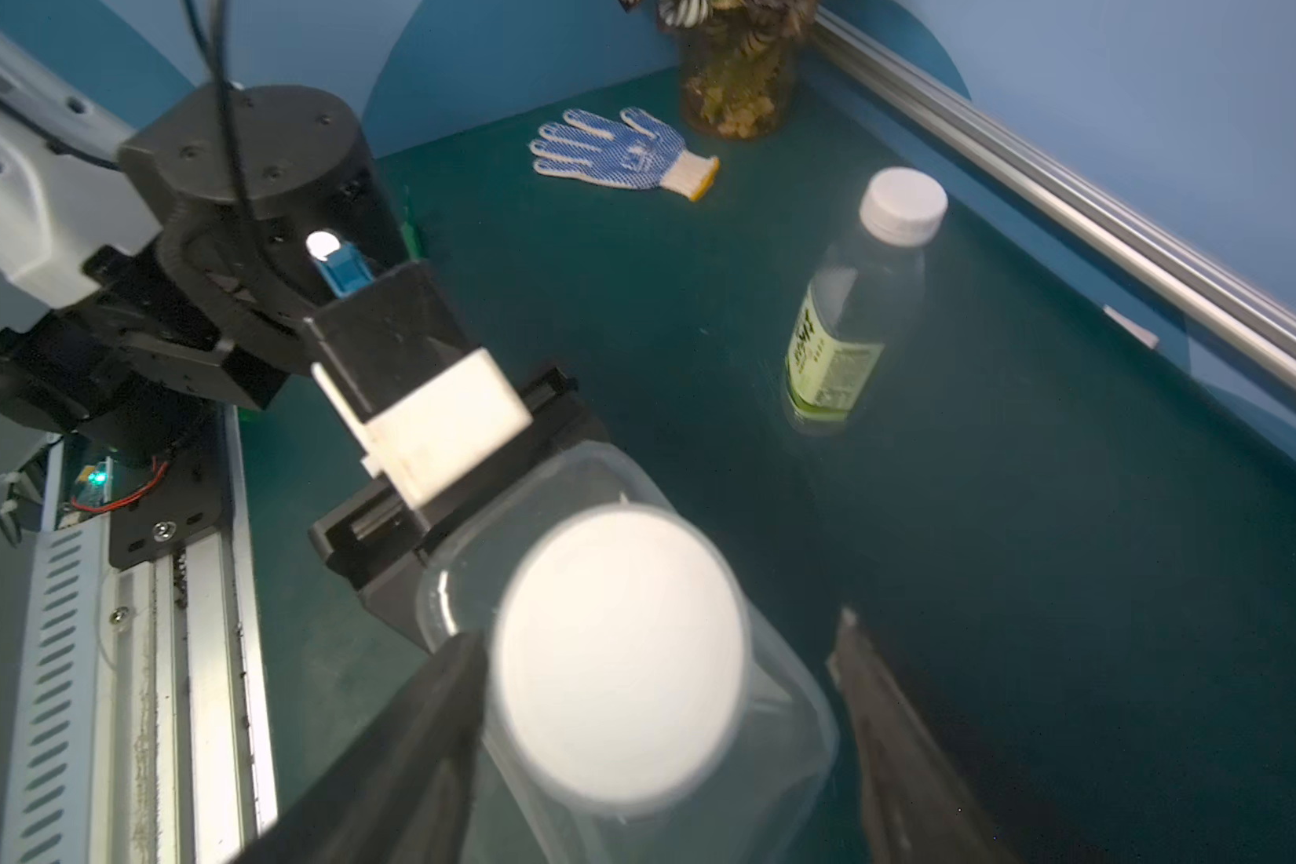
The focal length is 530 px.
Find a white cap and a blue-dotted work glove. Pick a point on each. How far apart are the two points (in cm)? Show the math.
White cap: at (902, 211), depth ≈ 27.7 cm
Blue-dotted work glove: at (635, 155), depth ≈ 63.3 cm
Offset in the image plane ≈ 22.0 cm
Depth offset = 63.3 − 27.7 = 35.6 cm
Distance = √(offset in the image plane² + depth offset²) = √(22.0² + 35.6²) = 41.8 cm
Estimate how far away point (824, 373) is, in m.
0.35
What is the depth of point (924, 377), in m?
0.46
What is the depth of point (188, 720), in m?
0.32
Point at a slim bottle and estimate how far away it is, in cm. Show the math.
Position in the image: (866, 293)
Edge pixels: (813, 276), (911, 328)
Size in pixels = √((911 − 813)² + (328 − 276)²) = 111 px
Real size ≈ 6.7 cm
Distance = focal length × real size / size in pixels = 530 × 6.7 / 111 = 32.0 cm
